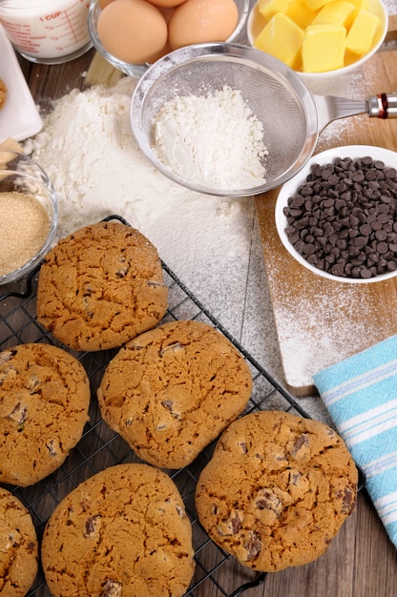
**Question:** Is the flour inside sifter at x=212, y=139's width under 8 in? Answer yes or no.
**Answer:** Yes

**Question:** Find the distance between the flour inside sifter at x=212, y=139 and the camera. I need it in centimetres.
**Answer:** Roughly 66.9 cm

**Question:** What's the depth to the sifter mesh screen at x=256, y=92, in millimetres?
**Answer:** Roughly 707 mm

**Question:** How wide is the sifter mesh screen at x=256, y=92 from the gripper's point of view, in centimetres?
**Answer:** Roughly 12.7 cm

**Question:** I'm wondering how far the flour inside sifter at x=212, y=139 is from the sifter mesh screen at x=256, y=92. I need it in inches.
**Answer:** Roughly 2.5 in

